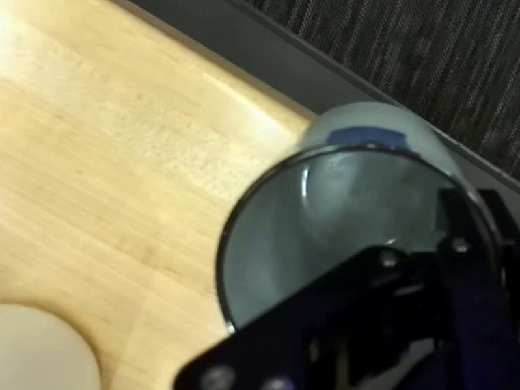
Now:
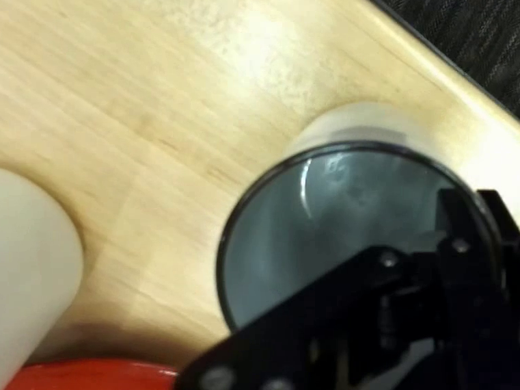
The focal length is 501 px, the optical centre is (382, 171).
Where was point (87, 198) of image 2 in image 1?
[103, 324]
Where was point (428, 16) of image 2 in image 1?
[416, 93]
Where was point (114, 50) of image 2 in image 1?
[121, 196]
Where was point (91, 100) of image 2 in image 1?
[104, 239]
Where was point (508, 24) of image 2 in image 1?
[494, 94]
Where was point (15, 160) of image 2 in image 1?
[40, 297]
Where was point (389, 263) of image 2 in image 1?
on the gripper
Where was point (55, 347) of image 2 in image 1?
out of view
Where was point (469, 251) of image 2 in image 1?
on the gripper
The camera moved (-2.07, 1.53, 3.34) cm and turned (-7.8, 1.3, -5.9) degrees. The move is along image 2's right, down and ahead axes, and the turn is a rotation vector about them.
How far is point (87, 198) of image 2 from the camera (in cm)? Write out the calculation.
In image 1: (103, 324)
Lens distortion: small
With the camera's turn undone = (103, 324) rotated by (7.8, -1.3, 5.9) degrees = (85, 224)
Parallax in y = 224 - 198 = 26 px
Pixels from centre = 224 - 171 = 53 px
Depth = (focal length × move down - pixels from centre × move ahead) / parallax = (501 × 1.53 - 53 × 3.34) / 26 = (766.53 - 177.02) / 26 = 589.51 / 26 = 22.7 cm
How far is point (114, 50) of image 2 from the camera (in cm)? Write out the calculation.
In image 1: (121, 196)
Lens distortion: small
With the camera's turn undone = (121, 196) rotated by (7.8, -1.3, 5.9) degrees = (107, 100)
Parallax in y = 100 - 50 = 50 px
Pixels from centre = 100 - 171 = -71 px
Depth = (focal length × move down - pixels from centre × move ahead) / parallax = (501 × 1.53 - (-71) × 3.34) / 50 = (766.53 - (-237.14)) / 50 = 1003.67 / 50 = 20.1 cm
